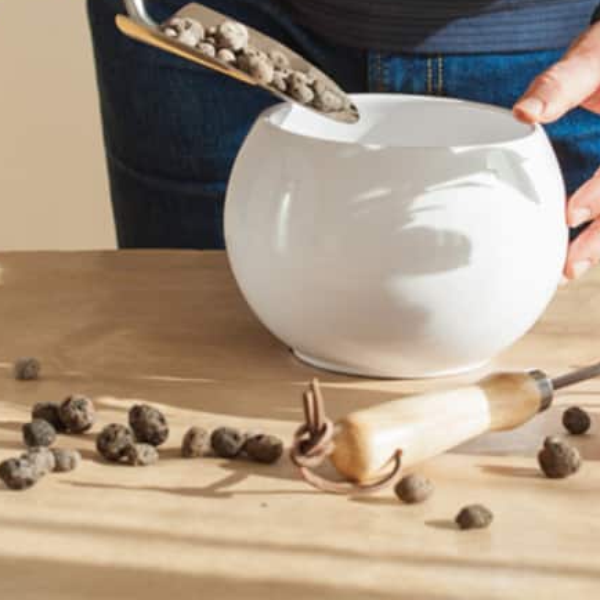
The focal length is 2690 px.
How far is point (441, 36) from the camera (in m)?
1.909
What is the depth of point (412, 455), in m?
1.337
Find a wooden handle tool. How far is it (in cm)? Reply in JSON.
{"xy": [450, 415], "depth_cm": 135.8}
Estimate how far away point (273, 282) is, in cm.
149.1
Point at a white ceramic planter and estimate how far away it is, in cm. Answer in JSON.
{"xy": [396, 232], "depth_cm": 145.1}
